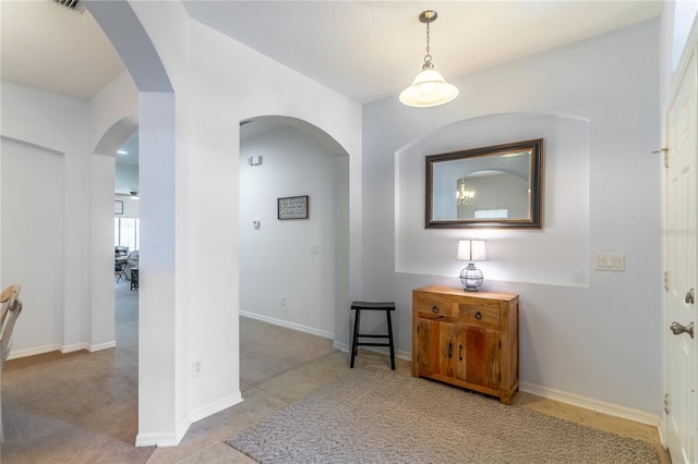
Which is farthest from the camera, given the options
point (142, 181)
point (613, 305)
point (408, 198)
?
point (408, 198)

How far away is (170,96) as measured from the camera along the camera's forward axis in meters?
2.01

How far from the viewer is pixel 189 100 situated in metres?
2.17

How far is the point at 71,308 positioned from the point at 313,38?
385 cm

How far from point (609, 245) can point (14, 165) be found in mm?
5481

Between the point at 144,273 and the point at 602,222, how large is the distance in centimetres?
313

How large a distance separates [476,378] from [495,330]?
1.41ft

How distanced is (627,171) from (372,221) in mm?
2176

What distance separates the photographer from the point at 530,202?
8.78 ft

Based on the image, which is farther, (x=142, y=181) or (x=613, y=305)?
(x=613, y=305)

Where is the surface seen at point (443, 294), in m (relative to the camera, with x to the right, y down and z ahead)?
(0.80, 0.53, 2.75)

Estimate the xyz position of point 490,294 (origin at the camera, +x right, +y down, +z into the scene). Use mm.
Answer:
(1158, 514, 2674)

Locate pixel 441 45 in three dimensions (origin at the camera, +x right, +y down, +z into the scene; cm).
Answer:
(72, -145, 253)

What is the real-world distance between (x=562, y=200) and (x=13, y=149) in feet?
17.2

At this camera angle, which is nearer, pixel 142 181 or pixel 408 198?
pixel 142 181

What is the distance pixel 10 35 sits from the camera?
2402mm

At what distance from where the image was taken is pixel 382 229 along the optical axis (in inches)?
139

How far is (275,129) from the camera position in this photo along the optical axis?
453 cm

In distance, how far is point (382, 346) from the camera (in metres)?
3.42

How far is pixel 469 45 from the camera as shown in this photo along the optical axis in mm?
2523

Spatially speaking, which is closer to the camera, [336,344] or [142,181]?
[142,181]

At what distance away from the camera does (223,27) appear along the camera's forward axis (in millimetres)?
2330

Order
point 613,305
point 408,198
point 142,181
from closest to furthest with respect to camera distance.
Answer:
point 142,181, point 613,305, point 408,198
